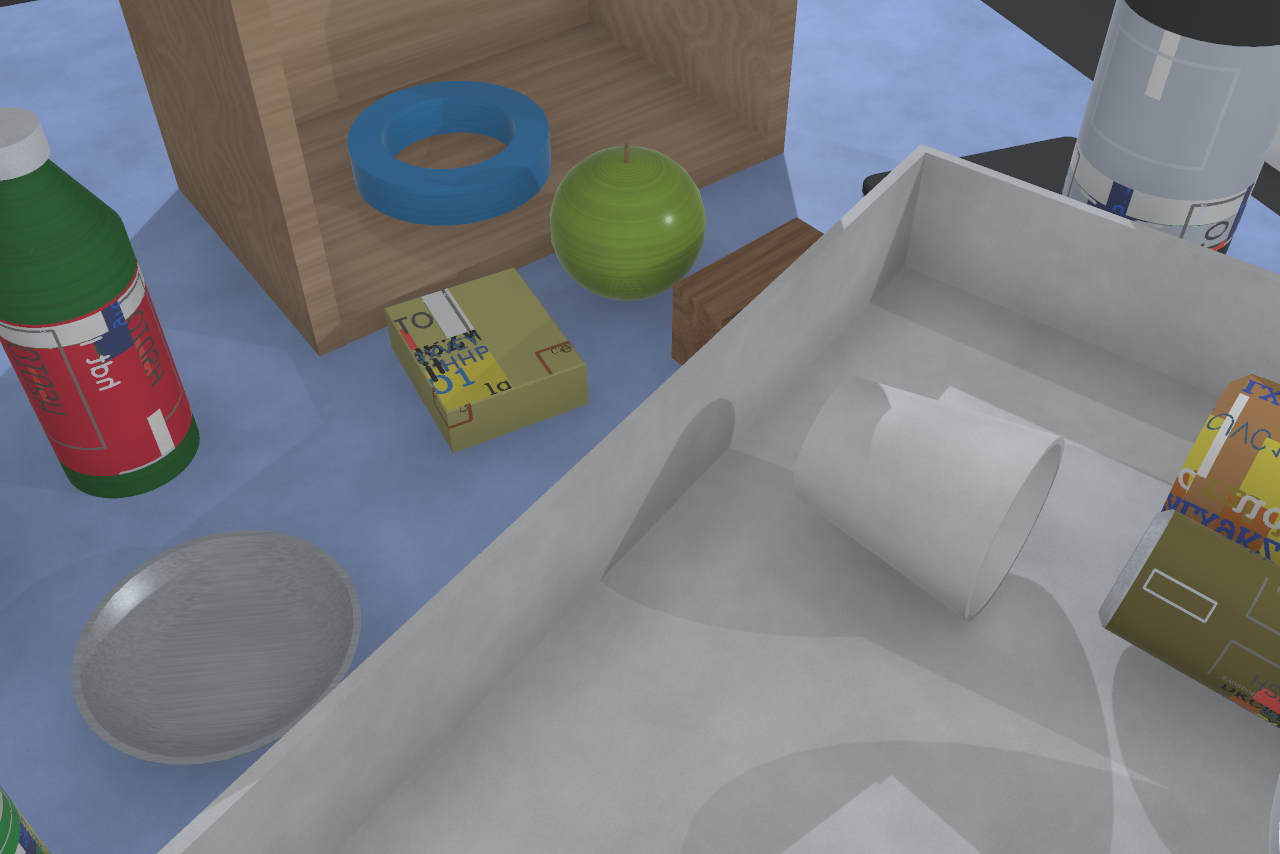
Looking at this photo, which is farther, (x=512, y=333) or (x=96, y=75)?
(x=96, y=75)

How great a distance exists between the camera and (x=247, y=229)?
63.8cm

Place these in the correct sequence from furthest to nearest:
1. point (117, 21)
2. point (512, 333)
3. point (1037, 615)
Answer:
1. point (117, 21)
2. point (512, 333)
3. point (1037, 615)

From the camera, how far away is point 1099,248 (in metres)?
0.595

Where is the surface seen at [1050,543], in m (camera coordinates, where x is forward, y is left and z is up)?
(0.537, -0.178, -0.051)

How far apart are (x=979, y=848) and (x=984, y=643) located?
0.293 feet

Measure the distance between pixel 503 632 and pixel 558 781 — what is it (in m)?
0.059

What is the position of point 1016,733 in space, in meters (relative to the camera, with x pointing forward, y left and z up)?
(0.471, -0.143, -0.117)

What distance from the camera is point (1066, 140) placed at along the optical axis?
2.471 feet

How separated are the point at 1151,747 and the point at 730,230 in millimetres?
361

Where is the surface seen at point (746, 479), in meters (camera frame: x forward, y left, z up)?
(0.564, -0.049, -0.024)

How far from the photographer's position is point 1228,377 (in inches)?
23.32

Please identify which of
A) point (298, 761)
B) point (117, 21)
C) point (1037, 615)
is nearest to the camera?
point (298, 761)

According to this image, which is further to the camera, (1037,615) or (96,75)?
(96,75)

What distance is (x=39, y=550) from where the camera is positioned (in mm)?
540

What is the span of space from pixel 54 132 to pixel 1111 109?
2.048 feet

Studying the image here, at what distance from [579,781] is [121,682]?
0.184 m

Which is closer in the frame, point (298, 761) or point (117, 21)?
point (298, 761)

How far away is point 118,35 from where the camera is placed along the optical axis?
2.847ft

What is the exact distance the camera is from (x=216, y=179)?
2.119ft

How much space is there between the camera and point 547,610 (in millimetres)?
494

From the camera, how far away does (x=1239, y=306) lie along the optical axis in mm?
568

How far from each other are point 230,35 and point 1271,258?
21.68 inches
